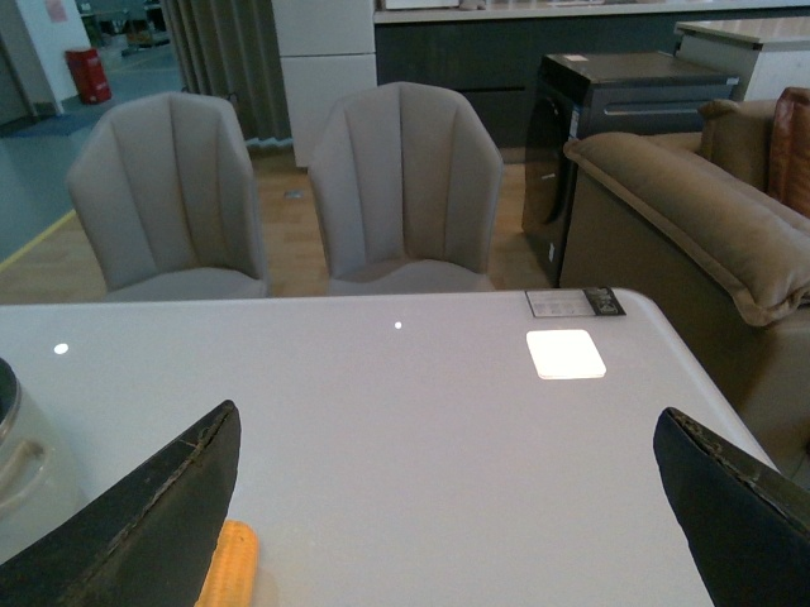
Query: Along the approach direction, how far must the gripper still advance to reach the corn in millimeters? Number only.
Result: 159
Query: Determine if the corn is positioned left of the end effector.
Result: Yep.
